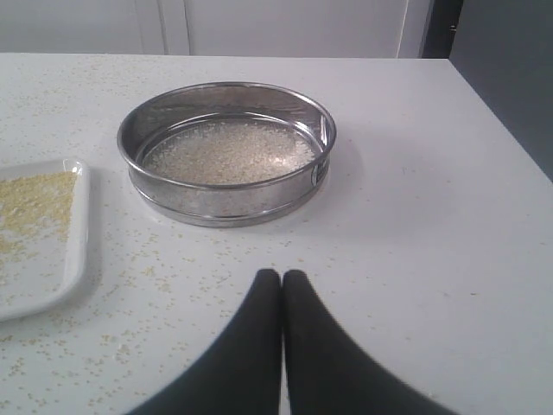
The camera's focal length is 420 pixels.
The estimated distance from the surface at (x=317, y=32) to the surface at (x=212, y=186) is 756 mm.
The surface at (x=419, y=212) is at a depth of 376 mm.
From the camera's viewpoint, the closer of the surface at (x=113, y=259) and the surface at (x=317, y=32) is the surface at (x=113, y=259).
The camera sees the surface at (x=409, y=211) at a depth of 377 mm.
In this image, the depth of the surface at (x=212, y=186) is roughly 325 mm.
